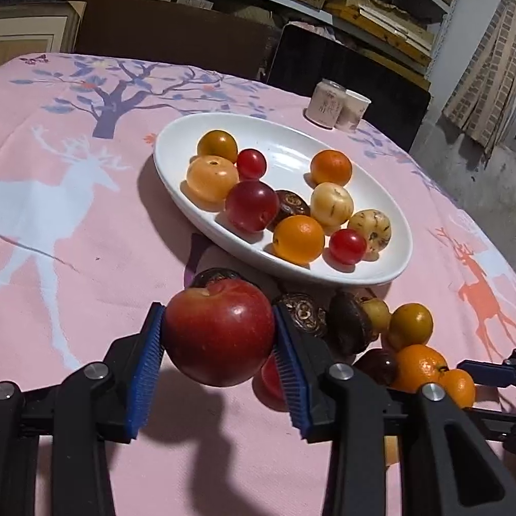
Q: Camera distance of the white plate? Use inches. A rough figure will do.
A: 9 inches
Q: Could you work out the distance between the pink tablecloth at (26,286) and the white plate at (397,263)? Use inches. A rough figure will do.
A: 11 inches
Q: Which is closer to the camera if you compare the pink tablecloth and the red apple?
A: the red apple
